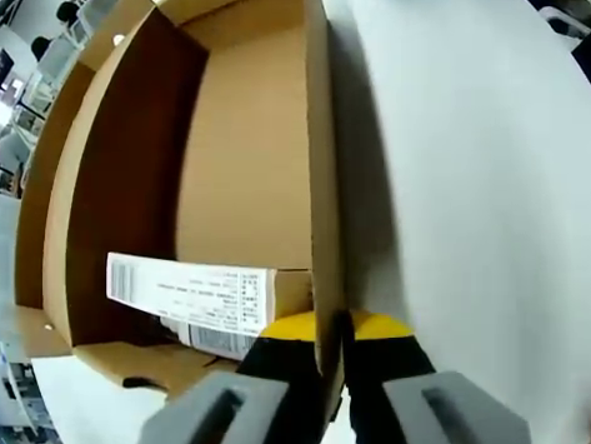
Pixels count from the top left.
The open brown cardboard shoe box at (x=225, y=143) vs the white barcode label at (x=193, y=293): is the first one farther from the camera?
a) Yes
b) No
a) Yes

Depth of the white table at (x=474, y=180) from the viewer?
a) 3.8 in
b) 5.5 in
b) 5.5 in

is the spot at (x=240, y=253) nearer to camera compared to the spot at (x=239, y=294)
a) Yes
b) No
b) No

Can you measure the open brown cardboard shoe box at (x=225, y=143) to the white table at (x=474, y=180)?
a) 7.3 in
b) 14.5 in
a) 7.3 in

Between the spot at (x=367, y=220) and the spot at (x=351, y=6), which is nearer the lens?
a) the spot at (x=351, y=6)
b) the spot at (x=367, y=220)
b) the spot at (x=367, y=220)

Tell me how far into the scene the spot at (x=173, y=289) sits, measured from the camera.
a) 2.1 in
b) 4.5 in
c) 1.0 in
b) 4.5 in

